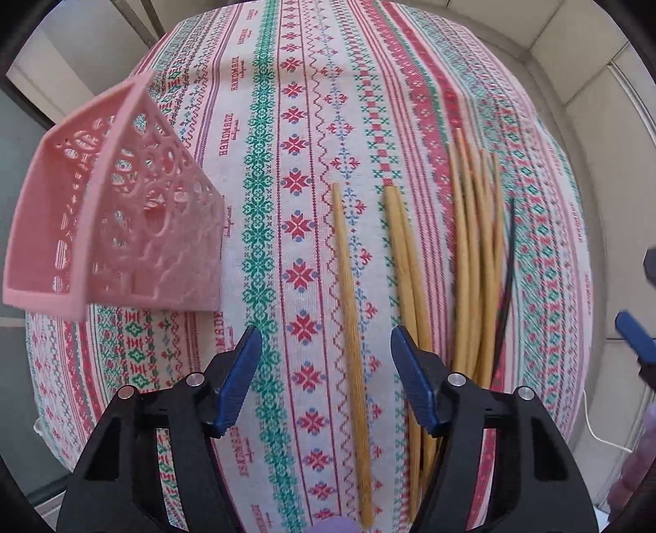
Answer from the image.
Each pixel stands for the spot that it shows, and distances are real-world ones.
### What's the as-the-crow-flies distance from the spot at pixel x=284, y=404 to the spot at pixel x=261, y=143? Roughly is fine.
18 centimetres

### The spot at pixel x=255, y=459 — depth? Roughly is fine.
13 centimetres

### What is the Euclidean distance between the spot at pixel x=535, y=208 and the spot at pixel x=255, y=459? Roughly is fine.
31 centimetres

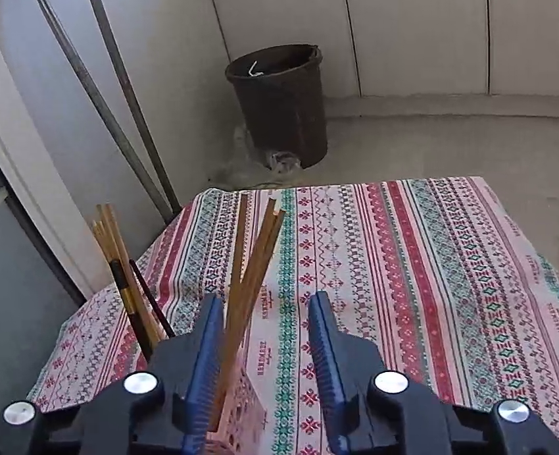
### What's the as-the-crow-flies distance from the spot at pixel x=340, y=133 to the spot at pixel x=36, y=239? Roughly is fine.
95 centimetres

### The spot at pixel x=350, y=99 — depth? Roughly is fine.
120 centimetres

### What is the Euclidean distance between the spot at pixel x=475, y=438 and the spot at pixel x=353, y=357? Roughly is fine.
4 centimetres

